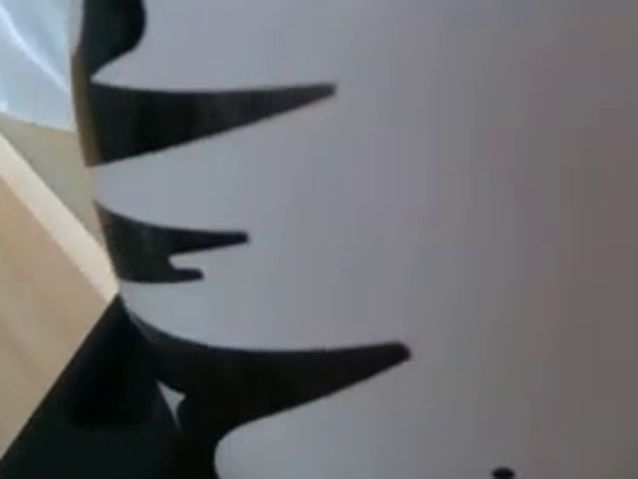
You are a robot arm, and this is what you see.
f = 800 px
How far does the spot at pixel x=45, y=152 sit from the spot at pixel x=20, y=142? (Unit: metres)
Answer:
0.011 m
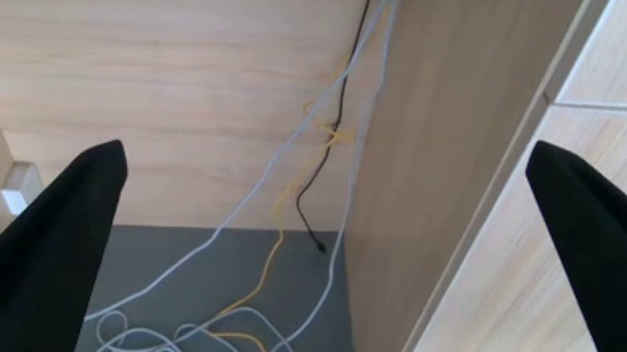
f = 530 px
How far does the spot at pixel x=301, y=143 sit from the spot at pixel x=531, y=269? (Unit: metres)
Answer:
0.579 m
